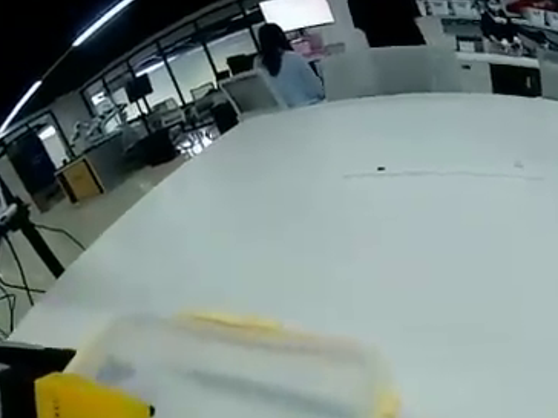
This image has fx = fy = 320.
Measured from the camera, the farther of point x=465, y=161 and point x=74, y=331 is point x=465, y=161.
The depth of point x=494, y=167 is 35.5 centimeters.
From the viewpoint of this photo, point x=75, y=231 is 325.3 centimeters away.
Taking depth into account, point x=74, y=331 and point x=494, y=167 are 56.1 centimeters apart.
